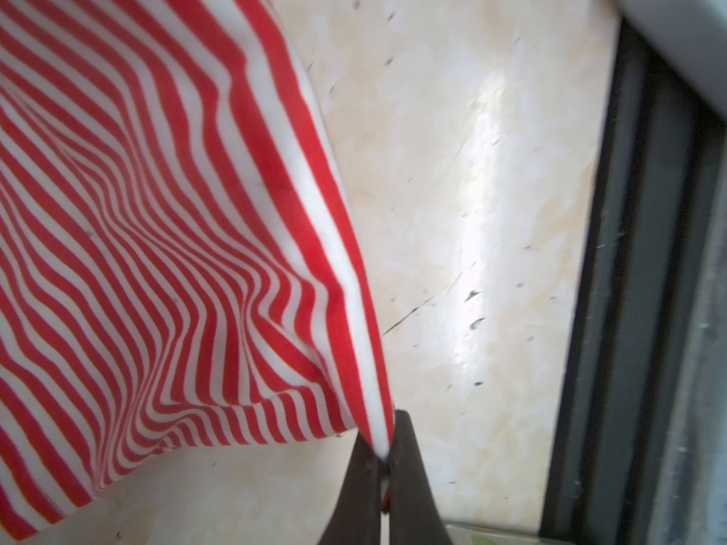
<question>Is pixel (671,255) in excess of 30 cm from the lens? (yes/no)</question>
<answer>No.</answer>
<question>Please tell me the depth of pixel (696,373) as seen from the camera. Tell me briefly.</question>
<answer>15.7 cm or so.</answer>
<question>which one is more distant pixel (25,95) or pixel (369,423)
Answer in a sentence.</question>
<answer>It's pixel (25,95).</answer>
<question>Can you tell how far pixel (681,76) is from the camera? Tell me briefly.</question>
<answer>13.6 cm.</answer>
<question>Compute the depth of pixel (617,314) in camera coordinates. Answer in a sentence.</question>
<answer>The depth is 15.5 cm.</answer>
